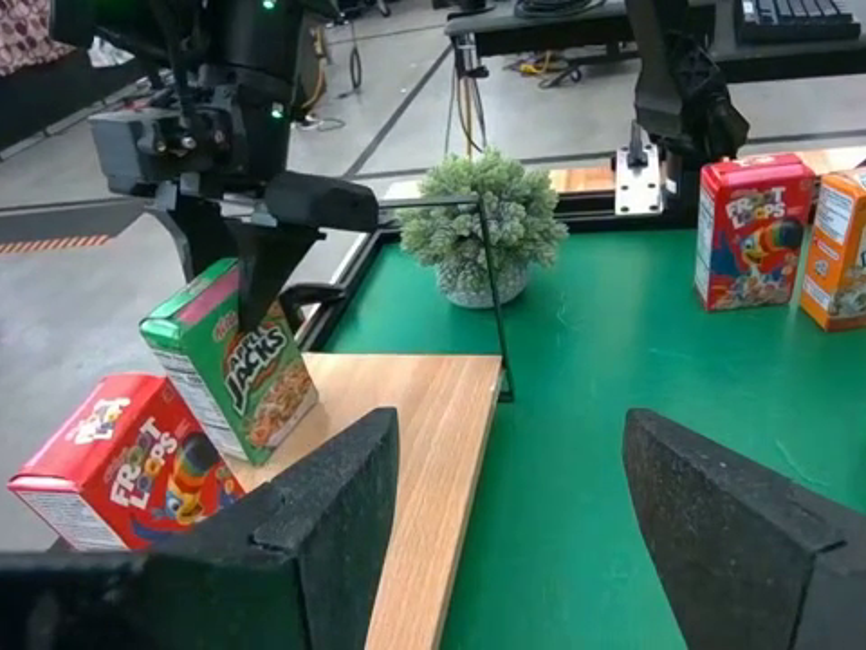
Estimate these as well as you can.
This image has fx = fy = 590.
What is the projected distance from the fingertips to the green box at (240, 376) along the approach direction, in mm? approximately 247 millimeters
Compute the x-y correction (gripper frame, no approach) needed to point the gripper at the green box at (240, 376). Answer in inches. left: 6.0 inches / down: 4.0 inches
